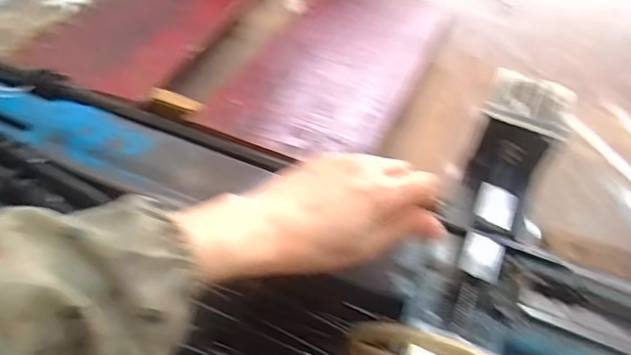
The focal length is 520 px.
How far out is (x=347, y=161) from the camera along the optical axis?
331 mm

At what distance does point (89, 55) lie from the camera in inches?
20.90

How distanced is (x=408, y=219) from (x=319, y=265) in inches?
2.56

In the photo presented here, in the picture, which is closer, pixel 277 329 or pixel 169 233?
pixel 169 233

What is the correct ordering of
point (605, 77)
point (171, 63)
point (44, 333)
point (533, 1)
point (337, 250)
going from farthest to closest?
point (533, 1) > point (605, 77) > point (171, 63) > point (337, 250) > point (44, 333)

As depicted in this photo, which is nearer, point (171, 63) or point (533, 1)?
point (171, 63)

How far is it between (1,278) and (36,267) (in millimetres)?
15

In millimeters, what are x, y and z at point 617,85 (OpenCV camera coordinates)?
(361, -110, 642)

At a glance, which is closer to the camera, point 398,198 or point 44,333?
point 44,333

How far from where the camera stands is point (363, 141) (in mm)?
486

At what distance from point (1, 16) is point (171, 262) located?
613 millimetres

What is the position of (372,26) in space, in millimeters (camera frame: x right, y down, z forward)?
(70, -188, 650)

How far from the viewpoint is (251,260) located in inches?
11.12

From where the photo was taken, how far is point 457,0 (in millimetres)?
741

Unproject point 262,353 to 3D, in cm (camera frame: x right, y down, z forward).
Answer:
(-4.5, 14.6, 43.1)

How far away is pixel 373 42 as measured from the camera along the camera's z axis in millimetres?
629

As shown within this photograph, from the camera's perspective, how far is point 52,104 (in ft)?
1.483

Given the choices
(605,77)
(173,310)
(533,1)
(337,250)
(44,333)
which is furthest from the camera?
(533,1)

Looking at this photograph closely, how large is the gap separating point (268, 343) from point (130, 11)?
41.7cm

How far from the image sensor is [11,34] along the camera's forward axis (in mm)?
671

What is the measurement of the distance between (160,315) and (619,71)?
64.8 cm

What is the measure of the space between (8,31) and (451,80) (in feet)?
1.891

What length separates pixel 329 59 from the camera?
606 millimetres
